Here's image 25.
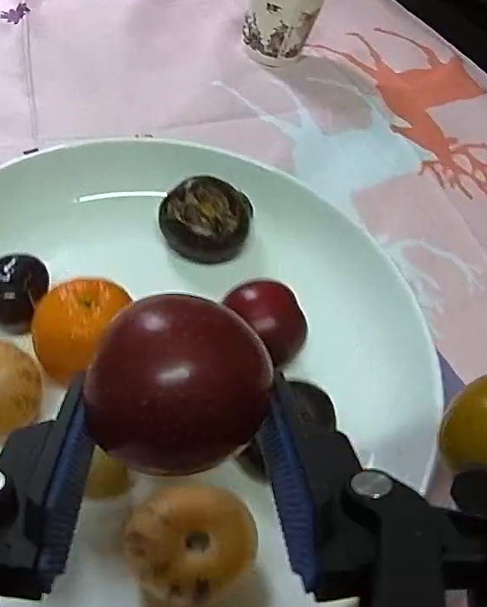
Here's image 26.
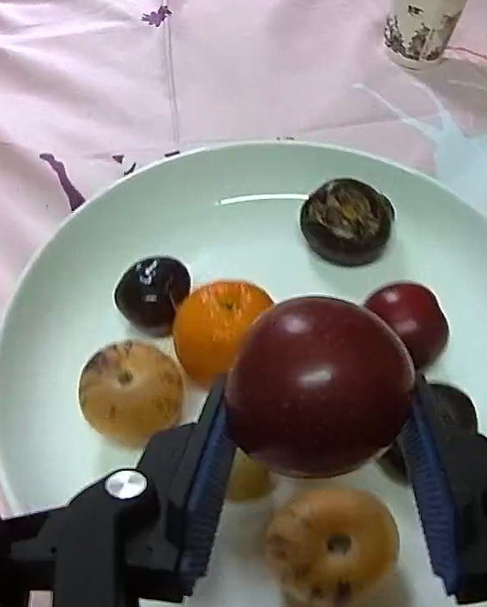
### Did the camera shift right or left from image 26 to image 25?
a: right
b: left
a

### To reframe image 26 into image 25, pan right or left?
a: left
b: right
b

